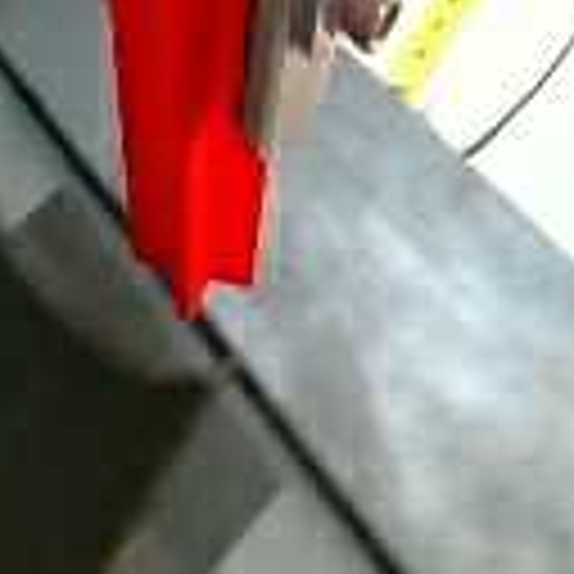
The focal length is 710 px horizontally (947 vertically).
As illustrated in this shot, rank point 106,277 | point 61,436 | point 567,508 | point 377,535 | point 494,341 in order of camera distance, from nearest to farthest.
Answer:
point 61,436 → point 106,277 → point 377,535 → point 567,508 → point 494,341

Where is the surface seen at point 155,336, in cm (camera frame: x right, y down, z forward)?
(-4.6, 1.3, 25.0)

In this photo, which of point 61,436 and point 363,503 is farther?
point 363,503

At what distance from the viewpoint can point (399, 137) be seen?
47.2 centimetres

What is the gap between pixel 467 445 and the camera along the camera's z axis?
1.255 feet

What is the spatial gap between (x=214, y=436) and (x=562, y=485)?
8.51 inches

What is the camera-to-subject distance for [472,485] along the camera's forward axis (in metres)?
0.37

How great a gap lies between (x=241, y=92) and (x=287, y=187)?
307 millimetres

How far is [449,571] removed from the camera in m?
0.35

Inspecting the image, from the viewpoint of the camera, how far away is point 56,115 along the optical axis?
42.5 cm

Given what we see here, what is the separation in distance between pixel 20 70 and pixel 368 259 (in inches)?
9.41

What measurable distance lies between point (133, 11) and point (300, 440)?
265 mm

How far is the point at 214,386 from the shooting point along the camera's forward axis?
137 mm

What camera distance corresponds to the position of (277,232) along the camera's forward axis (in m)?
0.42

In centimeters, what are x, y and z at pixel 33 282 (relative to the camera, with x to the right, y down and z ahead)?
(-5.5, 0.0, 14.9)

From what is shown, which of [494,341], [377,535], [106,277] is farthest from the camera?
[494,341]

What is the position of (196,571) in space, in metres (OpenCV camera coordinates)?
(-0.028, 0.064, 0.220)

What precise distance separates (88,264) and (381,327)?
19.2 cm

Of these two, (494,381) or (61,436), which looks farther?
(494,381)

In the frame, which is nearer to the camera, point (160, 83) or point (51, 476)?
point (160, 83)

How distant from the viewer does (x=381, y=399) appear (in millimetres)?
383

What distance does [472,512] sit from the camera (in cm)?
36.7

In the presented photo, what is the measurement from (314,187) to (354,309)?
0.219 feet
